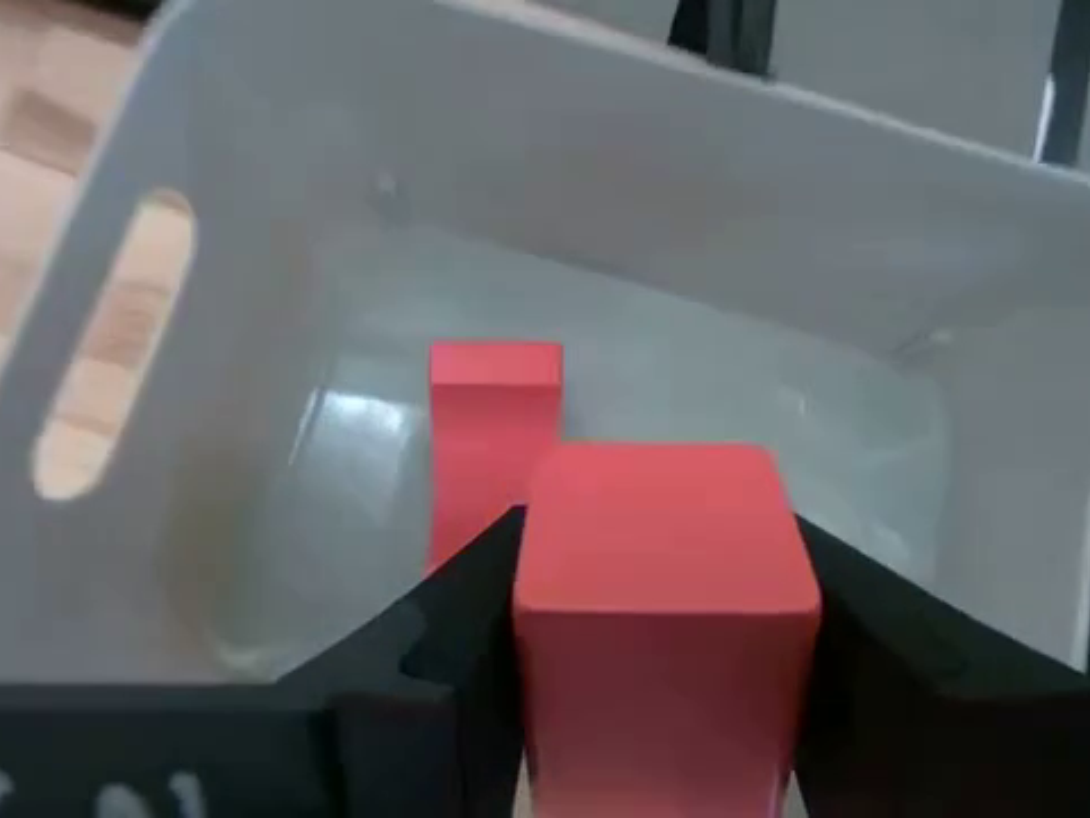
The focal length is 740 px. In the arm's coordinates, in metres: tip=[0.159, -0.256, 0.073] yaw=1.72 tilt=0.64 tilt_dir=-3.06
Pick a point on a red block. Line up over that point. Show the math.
Red block: at (664, 578)
Where the gripper would land: (640, 538)
Error right in the picture: about -0.002 m
Error up in the picture: about -0.008 m
Picture right, in the arm's axes = (cos(yaw), sin(yaw)) = (cos(1.72), sin(1.72)) = (-0.149, 0.989)
Picture up, in the arm's axes = (-sin(yaw), cos(yaw)) = (-0.989, -0.149)
Move = error right * picture right + error up * picture up = -0.002 * (-0.149, 0.989) + (-0.008) * (-0.989, -0.149) = (0.008, -0.001) m
New position = tip + move = (0.159, -0.256) + (0.008, -0.001) = (0.167, -0.257) m
Distance to move = sqrt(0.008^2 + (-0.001)^2) = 0.008 m
Lined up already (within 0.02 m)? 0.008 < 0.02, so yes
